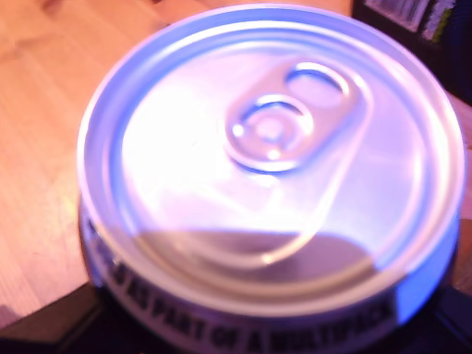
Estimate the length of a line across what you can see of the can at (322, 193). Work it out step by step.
Actual size ≈ 7.2 cm
Edges: (80, 193), (462, 193)
Size in pixels = 462 - 80 = 382 px
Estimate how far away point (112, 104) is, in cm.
9.3
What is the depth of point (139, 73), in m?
0.100
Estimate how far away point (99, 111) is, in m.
0.090
